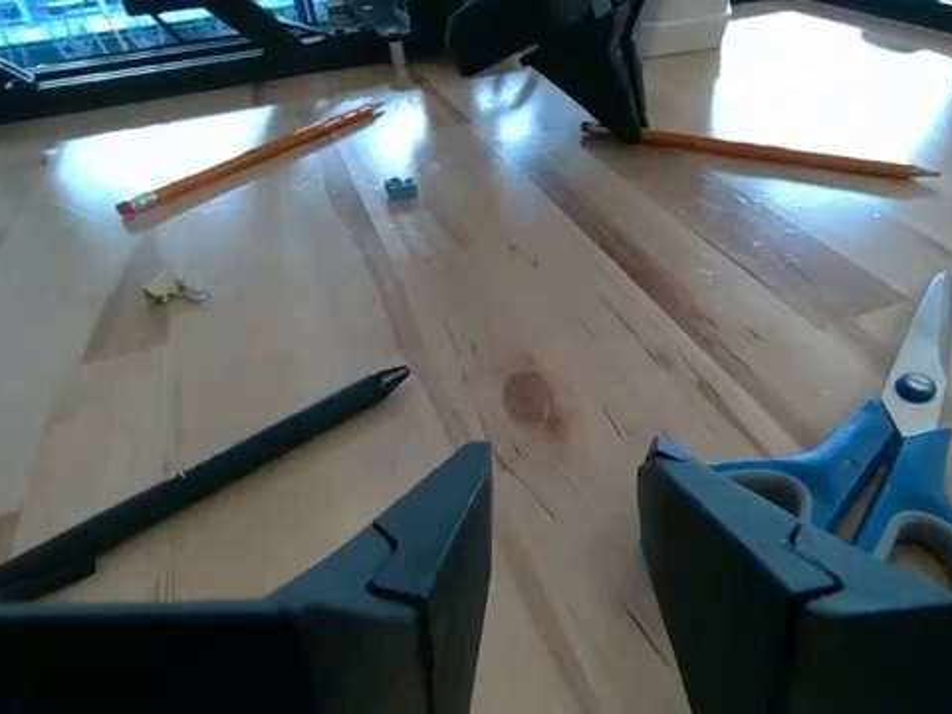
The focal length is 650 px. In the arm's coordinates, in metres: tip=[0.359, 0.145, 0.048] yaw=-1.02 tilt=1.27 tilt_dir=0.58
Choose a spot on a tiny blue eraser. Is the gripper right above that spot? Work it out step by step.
Tiny blue eraser: pixel (401, 189)
Where the gripper would land: (584, 647)
Offset right in the image ≈ -0.074 m
Offset up in the image ≈ 0.242 m
Image right, in the arm's axes = (cos(yaw), sin(yaw)) = (cos(-1.02), sin(-1.02)) = (0.523, -0.852)
Image up, in the arm's axes = (-sin(yaw), cos(yaw)) = (0.852, 0.523)
Move = offset right × image right + offset up × image up = -0.074 × (0.523, -0.852) + 0.242 × (0.852, 0.523) = (0.167, 0.190) m
Target = tip + move = (0.359, 0.145) + (0.167, 0.190) = (0.526, 0.335) m
Distance to move = √(0.167² + 0.190²) = 0.253 m
Lined up (within 0.02 m)? 0.253 ≥ 0.02, so no
